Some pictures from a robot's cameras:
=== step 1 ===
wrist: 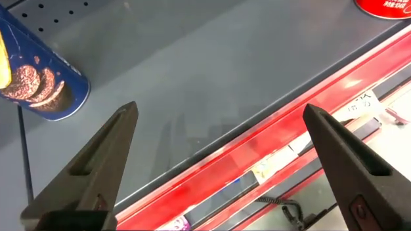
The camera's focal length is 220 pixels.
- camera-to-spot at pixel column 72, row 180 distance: 3.0 inches.
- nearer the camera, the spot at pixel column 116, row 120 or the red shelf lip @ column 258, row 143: The spot at pixel column 116, row 120.
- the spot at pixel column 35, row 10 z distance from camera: 11.7 inches.
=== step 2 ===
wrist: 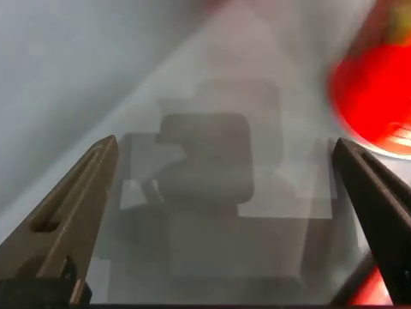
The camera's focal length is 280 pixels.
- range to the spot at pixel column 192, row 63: 6.2 inches.
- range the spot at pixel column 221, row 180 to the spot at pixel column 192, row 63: 2.7 inches.
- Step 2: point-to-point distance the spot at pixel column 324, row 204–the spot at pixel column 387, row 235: 1.3 inches.
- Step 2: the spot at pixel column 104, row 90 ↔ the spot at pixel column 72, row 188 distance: 3.2 inches.
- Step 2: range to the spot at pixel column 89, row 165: 4.1 inches.
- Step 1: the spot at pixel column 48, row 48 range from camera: 8.4 inches.
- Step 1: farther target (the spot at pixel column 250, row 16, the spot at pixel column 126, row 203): The spot at pixel column 250, row 16.
